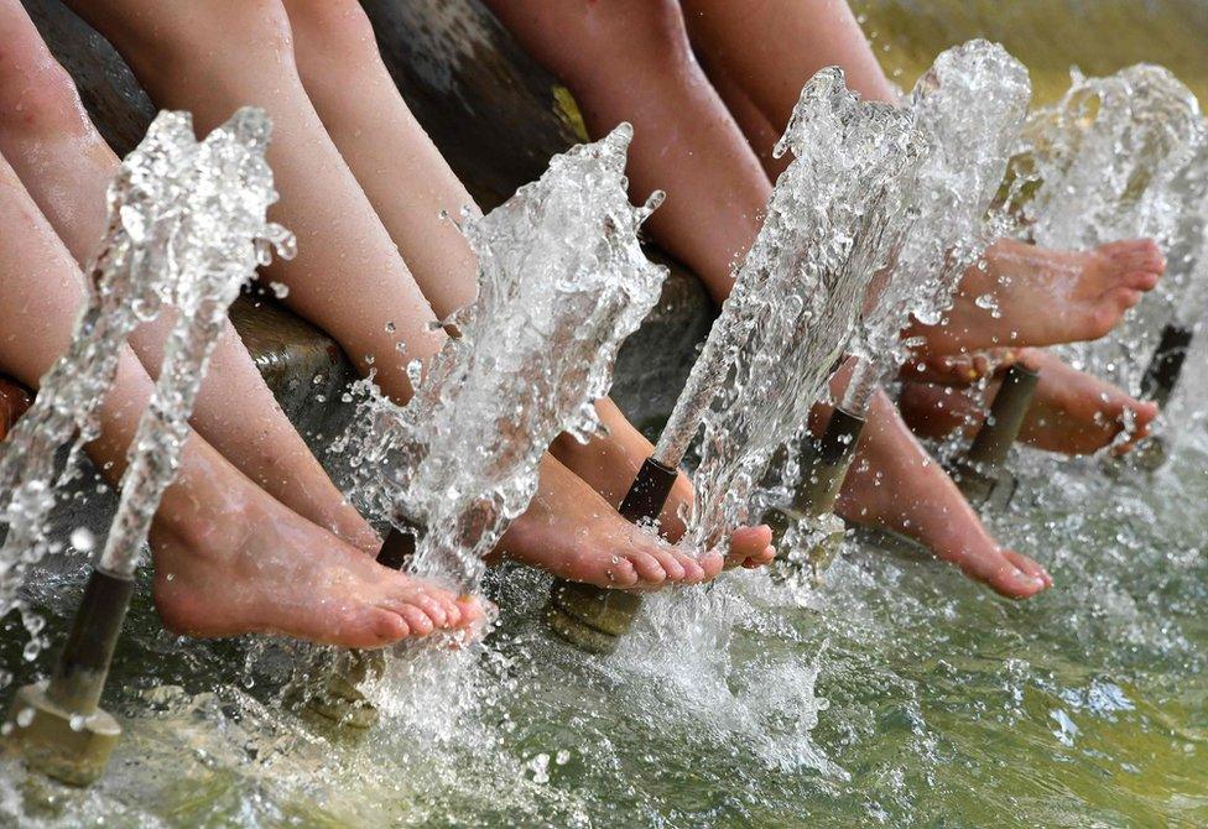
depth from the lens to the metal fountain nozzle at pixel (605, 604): 1.7 metres
